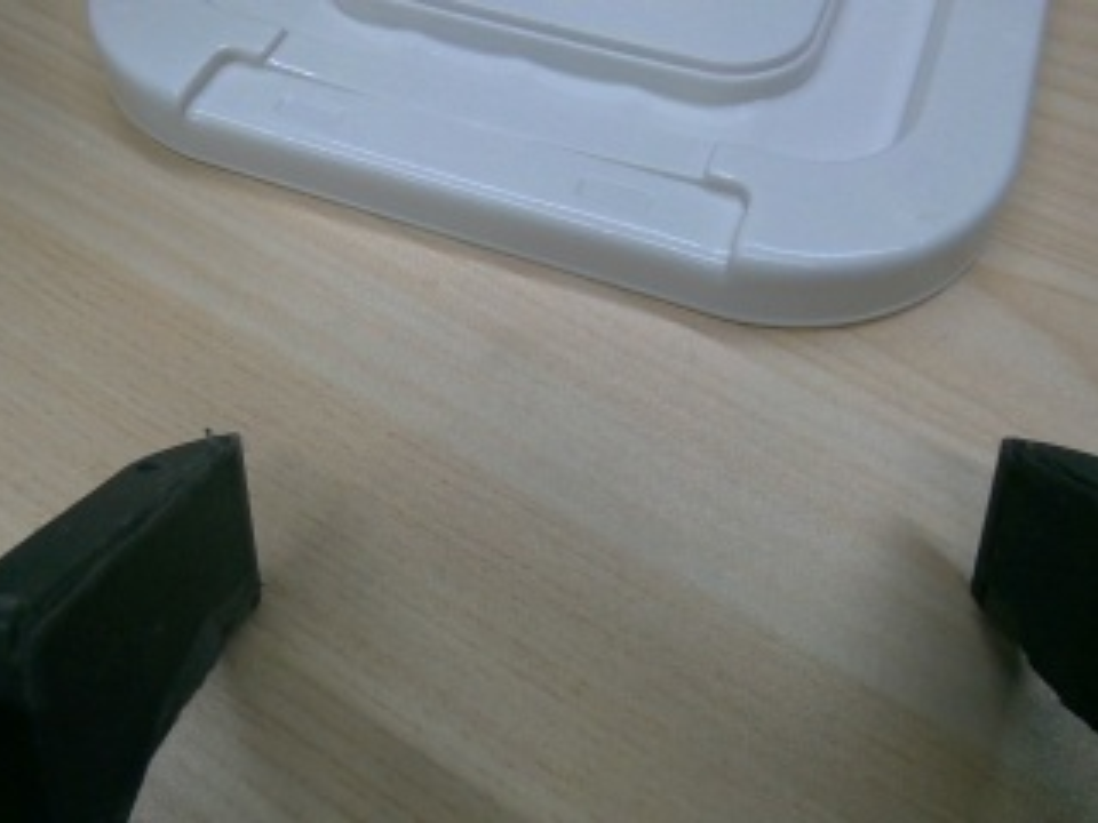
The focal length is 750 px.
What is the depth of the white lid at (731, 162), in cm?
12.2
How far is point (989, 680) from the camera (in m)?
0.091
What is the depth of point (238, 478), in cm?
7.8
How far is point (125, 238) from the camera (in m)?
0.124
